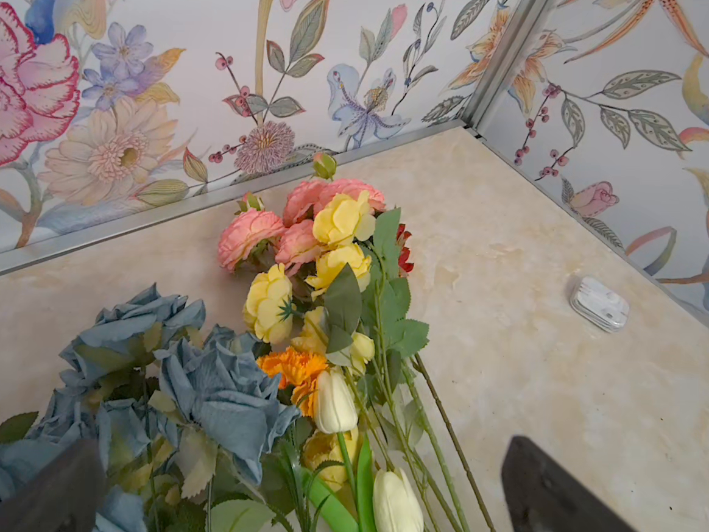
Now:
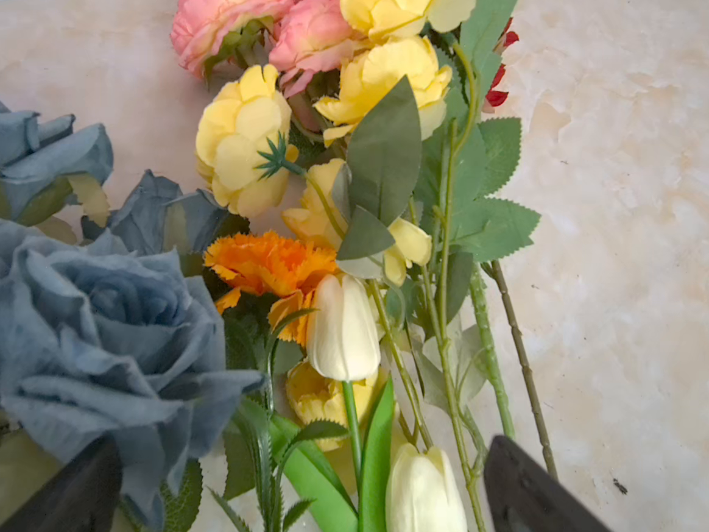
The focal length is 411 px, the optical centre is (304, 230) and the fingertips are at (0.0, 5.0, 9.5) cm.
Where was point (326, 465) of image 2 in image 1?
[335, 490]
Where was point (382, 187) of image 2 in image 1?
[344, 317]
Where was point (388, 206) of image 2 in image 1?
[349, 325]
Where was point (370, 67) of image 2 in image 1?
[330, 260]
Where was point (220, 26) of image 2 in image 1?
[247, 244]
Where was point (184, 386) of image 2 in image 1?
[271, 397]
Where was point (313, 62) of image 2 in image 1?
[300, 258]
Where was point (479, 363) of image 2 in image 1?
[417, 420]
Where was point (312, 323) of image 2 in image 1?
[316, 399]
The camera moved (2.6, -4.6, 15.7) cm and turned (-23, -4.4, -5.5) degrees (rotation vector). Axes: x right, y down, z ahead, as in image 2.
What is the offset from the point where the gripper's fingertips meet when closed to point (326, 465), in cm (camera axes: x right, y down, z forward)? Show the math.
Match in image 1: (335, 490)
Lens distortion: small
With the camera's turn undone = (335, 490) rotated by (23, 4.4, 5.5) degrees = (346, 301)
Parallax in y = 301 - 465 = -164 px
Pixels from centre = 301 - 230 = 71 px
Depth = (focal length × move down - pixels from centre × move ahead) / parallax = (411 × (-4.6) - 71 × 15.7) / (-164) = (-1890.6 - 1114.7) / (-164) = -3005.3 / (-164) = 18.3 cm
Right of the camera ≈ 1.0 cm
Down from the camera ≈ 9.8 cm
Offset = (right, down, depth) - fingertips = (1.0, 9.8, 18.3) - (0.0, 5.0, 9.5) = (1.0, 4.8, 8.8) cm
Between the fingers? no
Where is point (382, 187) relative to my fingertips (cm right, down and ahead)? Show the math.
Match in image 1: (344, 317)
Lens distortion: small, but non-square pixels can throw off triangulation
Depth ≈ 15.9 cm
Right of the camera ≈ 3.0 cm
Down from the camera ≈ -1.5 cm
Offset = (right, down, depth) - fingertips = (3.0, -1.5, 15.9) - (0.0, 5.0, 9.5) = (3.0, -6.5, 6.4) cm
Between the fingers? no
